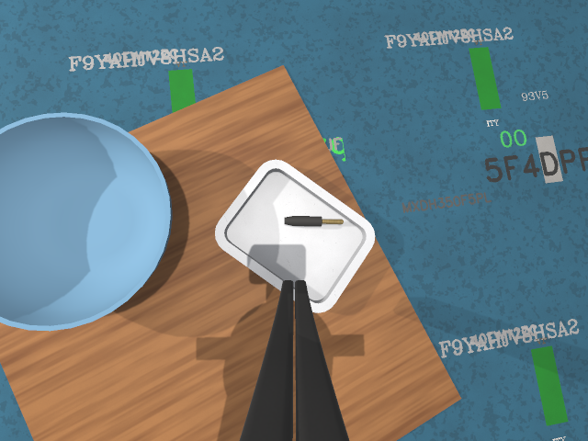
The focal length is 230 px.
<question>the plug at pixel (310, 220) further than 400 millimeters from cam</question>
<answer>No.</answer>
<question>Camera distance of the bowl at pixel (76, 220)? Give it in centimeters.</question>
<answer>18.1 centimeters.</answer>
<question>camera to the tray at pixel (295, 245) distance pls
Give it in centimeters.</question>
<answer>19.1 centimeters.</answer>
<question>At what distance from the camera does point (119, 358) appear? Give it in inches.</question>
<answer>7.0 inches.</answer>
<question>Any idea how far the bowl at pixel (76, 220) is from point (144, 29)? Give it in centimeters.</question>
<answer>17.2 centimeters.</answer>
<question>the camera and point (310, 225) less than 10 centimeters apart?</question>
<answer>No.</answer>
